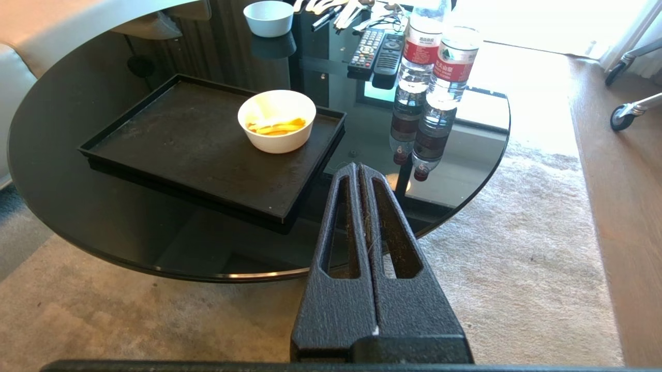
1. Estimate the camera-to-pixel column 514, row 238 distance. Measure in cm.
93.3 centimeters.
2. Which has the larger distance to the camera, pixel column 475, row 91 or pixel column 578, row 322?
Pixel column 578, row 322.
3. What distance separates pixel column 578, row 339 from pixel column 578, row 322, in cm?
4.5 centimeters.
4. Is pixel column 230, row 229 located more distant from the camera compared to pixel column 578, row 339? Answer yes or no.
No.
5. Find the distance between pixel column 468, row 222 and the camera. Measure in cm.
97.2 centimeters.
